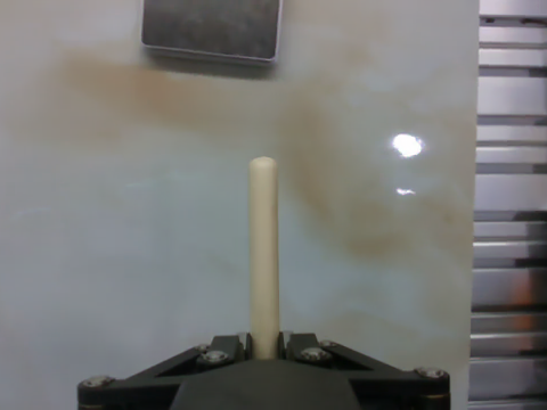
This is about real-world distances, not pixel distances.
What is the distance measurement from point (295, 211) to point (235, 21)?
0.152 m

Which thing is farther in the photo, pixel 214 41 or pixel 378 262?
pixel 378 262

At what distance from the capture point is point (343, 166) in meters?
0.415

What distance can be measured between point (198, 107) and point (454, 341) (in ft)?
0.942

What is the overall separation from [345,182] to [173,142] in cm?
14.1

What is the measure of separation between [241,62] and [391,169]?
0.484ft

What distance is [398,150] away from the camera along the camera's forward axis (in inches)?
16.46

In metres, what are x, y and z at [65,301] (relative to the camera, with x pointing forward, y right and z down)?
(0.403, -0.162, 0.075)

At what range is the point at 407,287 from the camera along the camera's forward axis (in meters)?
0.430

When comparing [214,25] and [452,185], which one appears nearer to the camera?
[214,25]

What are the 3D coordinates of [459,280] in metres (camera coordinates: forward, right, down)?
(0.434, 0.156, 0.064)

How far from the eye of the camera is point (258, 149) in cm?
40.7

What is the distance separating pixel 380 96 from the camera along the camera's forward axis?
1.353 ft

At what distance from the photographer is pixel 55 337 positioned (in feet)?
1.329

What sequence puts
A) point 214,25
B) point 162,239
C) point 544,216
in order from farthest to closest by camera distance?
point 544,216, point 162,239, point 214,25

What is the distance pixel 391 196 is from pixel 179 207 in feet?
0.563

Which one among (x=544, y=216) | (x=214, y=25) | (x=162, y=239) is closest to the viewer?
(x=214, y=25)

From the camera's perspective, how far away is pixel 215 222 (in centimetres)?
40.9

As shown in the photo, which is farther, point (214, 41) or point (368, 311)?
point (368, 311)

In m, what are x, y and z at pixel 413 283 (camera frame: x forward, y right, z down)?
(0.430, 0.116, 0.065)

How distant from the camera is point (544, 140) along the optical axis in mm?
432

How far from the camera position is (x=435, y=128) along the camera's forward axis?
41.9 centimetres

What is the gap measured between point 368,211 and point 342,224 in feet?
0.080
